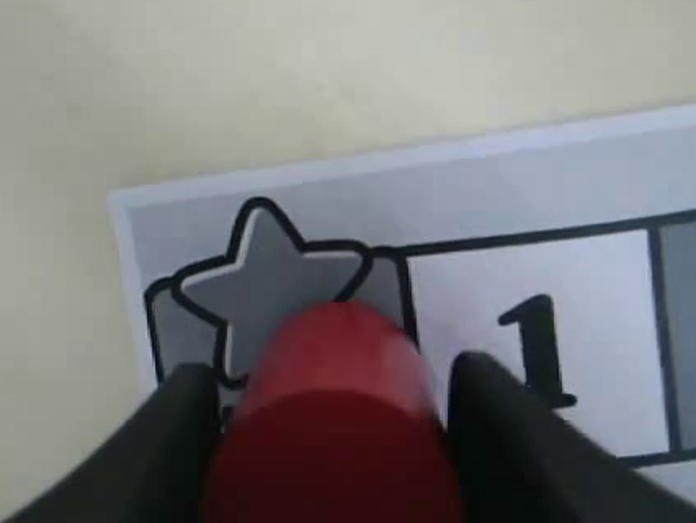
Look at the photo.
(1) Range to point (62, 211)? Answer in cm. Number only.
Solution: 16.1
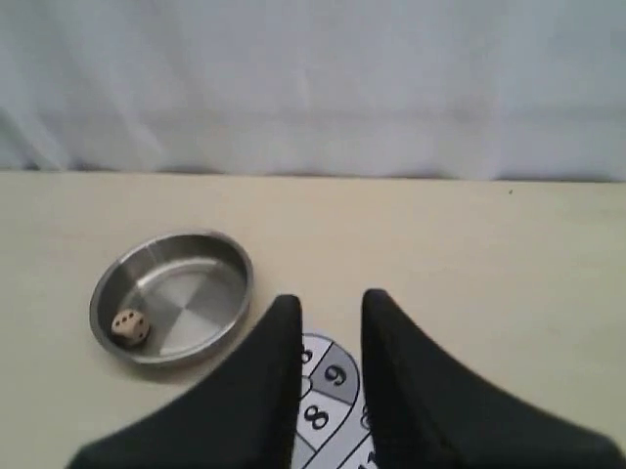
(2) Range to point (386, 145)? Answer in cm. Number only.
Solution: 66.6
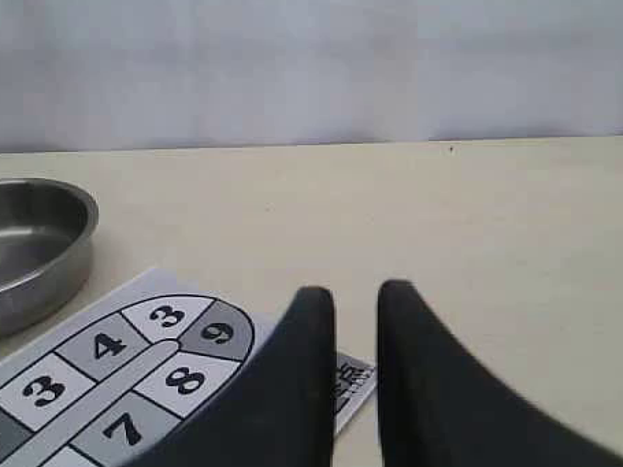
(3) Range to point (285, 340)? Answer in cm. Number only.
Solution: 9.7
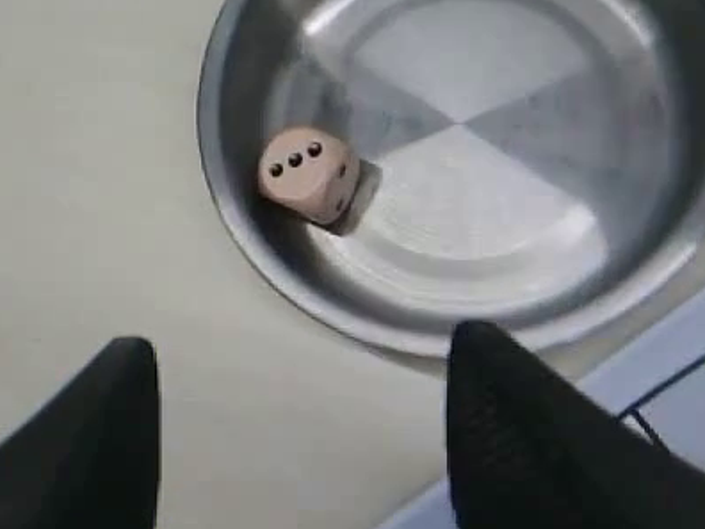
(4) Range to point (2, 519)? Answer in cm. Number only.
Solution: 7.2
